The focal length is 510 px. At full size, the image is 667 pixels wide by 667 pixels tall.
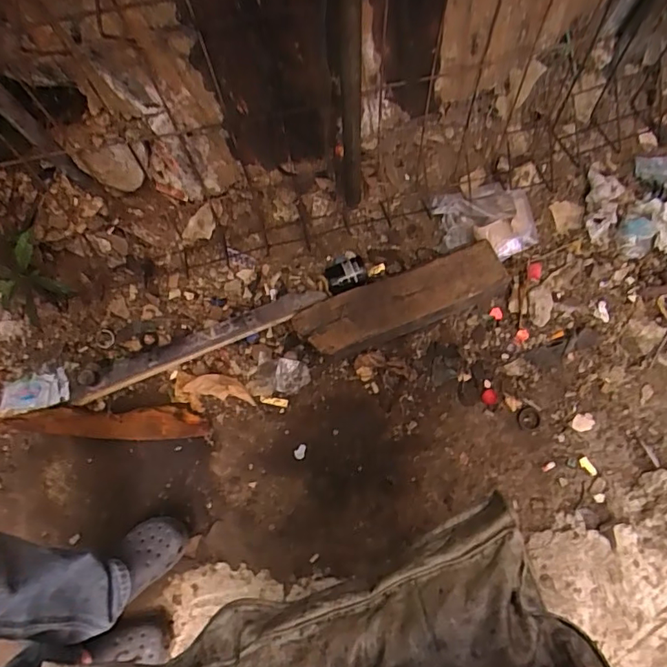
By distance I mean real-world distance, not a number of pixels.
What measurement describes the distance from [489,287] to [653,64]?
561 millimetres

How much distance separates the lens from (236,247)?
1.142 m

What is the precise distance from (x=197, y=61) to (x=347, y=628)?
0.747 m

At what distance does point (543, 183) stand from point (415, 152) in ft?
0.963

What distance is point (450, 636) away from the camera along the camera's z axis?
44.9 centimetres

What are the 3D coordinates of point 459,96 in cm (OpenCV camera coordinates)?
(23.8, -44.6, 97.0)

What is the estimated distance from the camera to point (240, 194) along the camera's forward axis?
1074 mm

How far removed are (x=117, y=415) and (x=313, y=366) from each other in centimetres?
41.3

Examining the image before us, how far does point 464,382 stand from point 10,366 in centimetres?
97.9

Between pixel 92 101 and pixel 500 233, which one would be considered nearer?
pixel 92 101

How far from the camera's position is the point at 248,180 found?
1.031m

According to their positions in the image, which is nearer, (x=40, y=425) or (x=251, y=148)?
(x=251, y=148)

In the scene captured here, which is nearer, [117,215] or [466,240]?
[117,215]

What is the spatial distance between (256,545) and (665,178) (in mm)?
1206

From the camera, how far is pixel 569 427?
1.073 meters

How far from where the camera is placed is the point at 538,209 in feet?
3.867

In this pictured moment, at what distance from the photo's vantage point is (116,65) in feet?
2.406

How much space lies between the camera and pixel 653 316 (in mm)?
1142

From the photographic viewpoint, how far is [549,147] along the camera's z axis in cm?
114.3

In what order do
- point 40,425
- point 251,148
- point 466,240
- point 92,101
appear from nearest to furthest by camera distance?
point 92,101
point 251,148
point 40,425
point 466,240

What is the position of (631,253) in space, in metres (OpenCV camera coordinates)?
(0.666, -0.180, 1.150)

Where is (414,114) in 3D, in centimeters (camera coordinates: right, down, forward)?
(15.5, -41.8, 98.4)

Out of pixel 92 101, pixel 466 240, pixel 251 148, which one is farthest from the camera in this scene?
pixel 466 240
